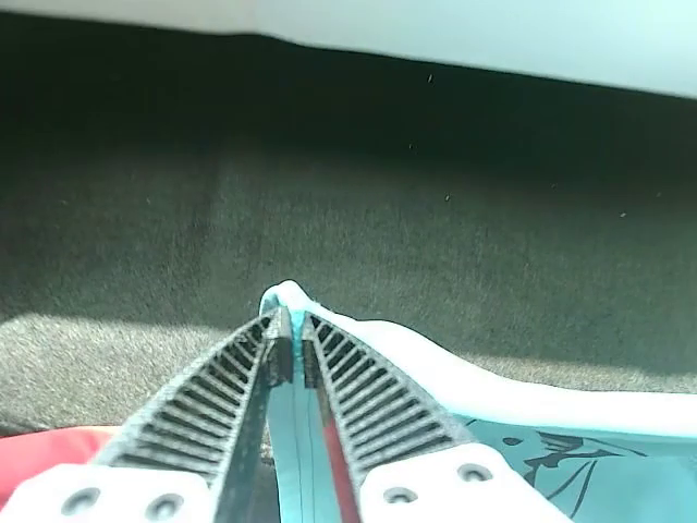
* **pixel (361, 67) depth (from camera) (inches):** 20.5
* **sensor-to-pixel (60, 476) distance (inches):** 2.9
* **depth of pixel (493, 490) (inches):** 2.9
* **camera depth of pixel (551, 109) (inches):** 20.4
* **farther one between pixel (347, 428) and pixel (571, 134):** pixel (571, 134)
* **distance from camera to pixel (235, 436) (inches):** 3.5
